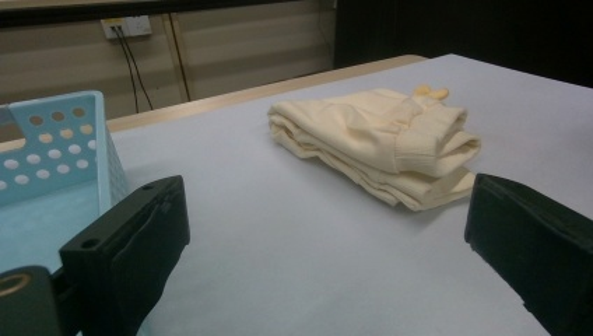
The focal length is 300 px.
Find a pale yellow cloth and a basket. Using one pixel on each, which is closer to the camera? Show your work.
Pale yellow cloth: at (389, 136), depth ~ 23.6 cm
Basket: at (62, 178), depth ~ 26.9 cm
Comparison: 23.6 < 26.9
Closer to the camera: pale yellow cloth
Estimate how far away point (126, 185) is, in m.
0.272
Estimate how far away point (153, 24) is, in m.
1.244
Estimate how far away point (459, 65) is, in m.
0.568
